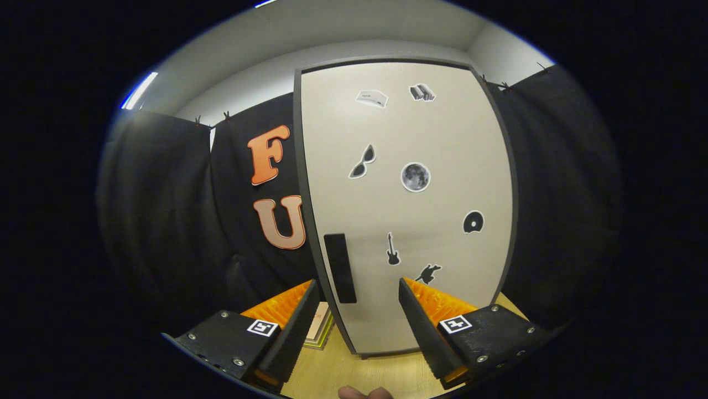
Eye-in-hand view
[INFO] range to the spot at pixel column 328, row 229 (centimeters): 27
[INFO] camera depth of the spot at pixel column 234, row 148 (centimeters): 74
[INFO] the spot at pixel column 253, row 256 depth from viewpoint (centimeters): 80
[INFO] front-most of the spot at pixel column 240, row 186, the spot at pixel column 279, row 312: spot at pixel column 279, row 312
